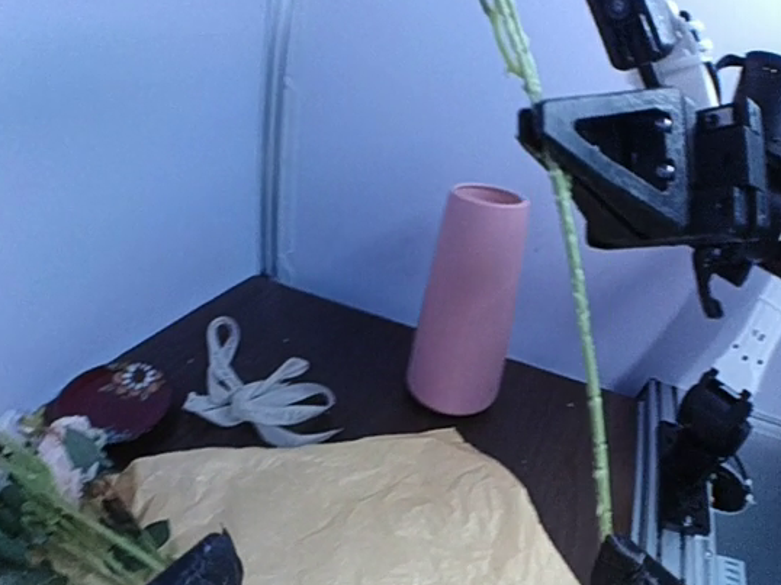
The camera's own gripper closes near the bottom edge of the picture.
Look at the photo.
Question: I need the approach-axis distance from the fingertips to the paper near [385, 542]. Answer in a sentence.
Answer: The remaining forward travel before the fingers are even with the paper near [385, 542] is 23.3 cm.

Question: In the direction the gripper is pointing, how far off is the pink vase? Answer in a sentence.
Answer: Measured along the approach axis, the fingertips are short of the pink vase by 42.7 cm.

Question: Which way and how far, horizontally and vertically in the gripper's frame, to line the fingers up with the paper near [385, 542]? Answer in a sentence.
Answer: To line the gripper up with the paper near [385, 542] in its own frame, it should move 2.9 cm left and 28.1 cm down.

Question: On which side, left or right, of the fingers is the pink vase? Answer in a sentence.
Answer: Horizontally, the pink vase is offset from the gripper to the right.

